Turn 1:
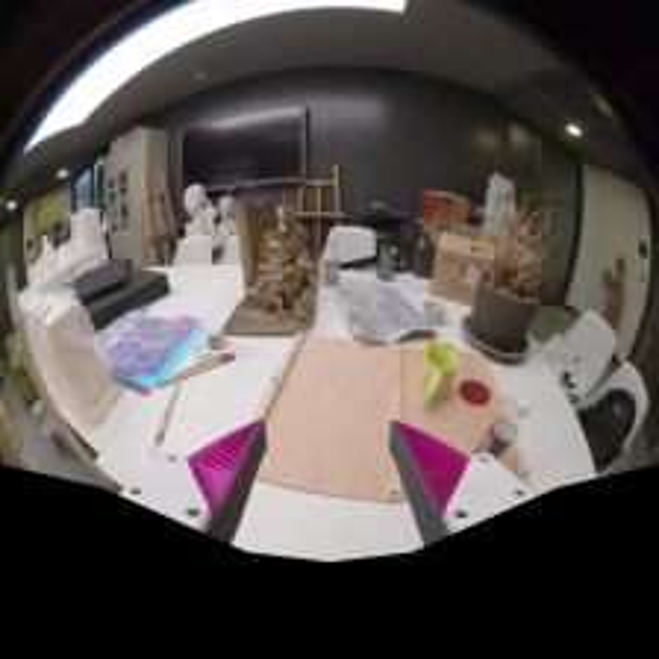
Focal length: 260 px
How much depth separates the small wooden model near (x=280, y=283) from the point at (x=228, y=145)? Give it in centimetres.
129.2 centimetres.
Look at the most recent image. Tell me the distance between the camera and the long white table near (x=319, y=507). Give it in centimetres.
34.0 centimetres.
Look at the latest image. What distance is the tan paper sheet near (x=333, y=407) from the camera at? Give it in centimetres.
53.4 centimetres.
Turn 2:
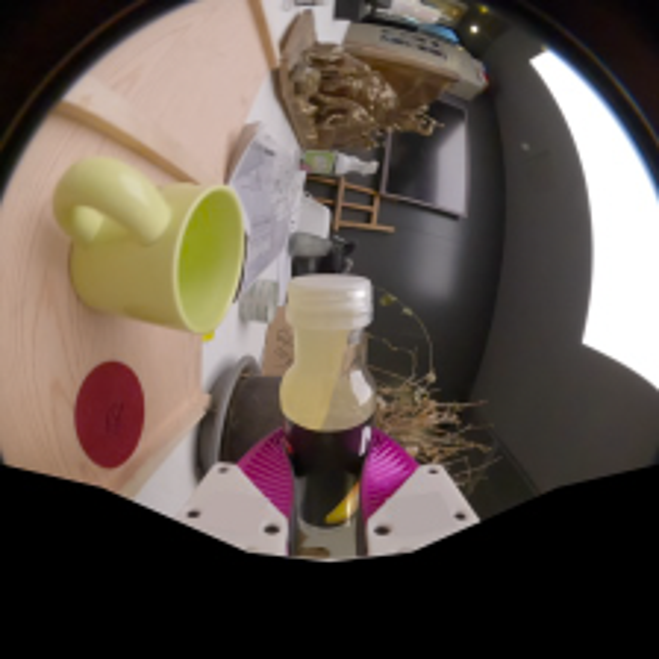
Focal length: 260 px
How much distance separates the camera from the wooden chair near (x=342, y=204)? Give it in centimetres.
218.0 centimetres.
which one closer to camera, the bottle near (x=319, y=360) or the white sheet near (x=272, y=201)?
The bottle.
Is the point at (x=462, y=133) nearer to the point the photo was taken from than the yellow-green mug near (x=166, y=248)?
No.
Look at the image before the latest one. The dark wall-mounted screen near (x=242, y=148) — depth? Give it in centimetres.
207.6 centimetres.
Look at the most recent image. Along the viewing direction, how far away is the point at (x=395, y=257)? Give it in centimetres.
233.0 centimetres.
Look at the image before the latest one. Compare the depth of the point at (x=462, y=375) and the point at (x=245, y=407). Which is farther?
The point at (x=462, y=375).
